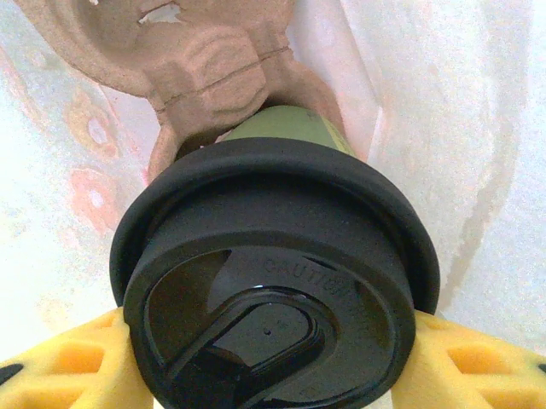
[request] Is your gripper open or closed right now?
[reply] It is open, with its fingers apart on either side of the cup.
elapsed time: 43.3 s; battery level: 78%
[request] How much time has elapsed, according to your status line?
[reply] The elapsed time is 43.3 s.
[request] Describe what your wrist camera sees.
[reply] A cup with a black plastic lid is between two yellow gripper fingers at the bottom of the view. Behind it is a brown moulded cardboard carrier, and everything is over a pale surface with faint pinkish and orange markings.
[request] how far is it the takeout coffee @ (273,281) to the point at (163,287)
In inches, please. Roughly is fine.
[reply] 1
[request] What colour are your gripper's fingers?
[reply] Yellow, with dark tips
